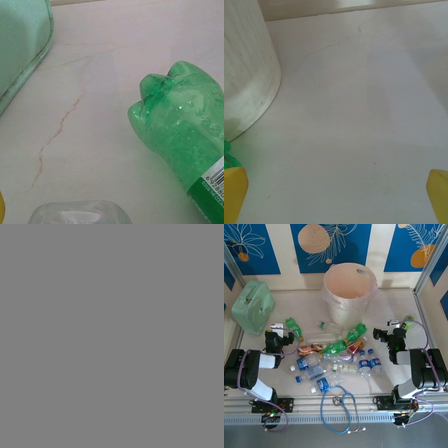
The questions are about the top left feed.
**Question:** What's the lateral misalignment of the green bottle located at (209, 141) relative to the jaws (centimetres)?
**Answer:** 4.4 cm to the right.

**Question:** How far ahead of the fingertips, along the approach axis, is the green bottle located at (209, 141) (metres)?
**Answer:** Approx. 0.033 m.

